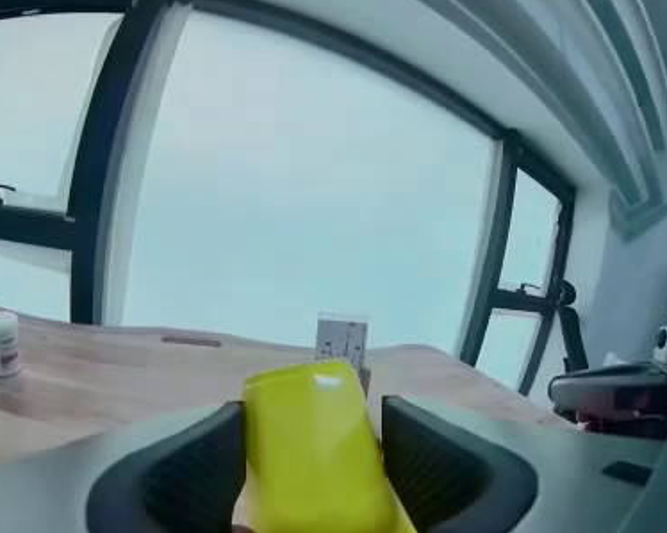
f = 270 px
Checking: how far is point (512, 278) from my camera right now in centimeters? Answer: roughly 147.5 cm
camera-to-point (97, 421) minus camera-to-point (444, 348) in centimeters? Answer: roughly -113.2 cm
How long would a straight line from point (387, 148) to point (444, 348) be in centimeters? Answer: roughly 102.0 cm
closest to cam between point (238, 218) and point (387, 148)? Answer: point (238, 218)
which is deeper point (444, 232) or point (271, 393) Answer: point (444, 232)
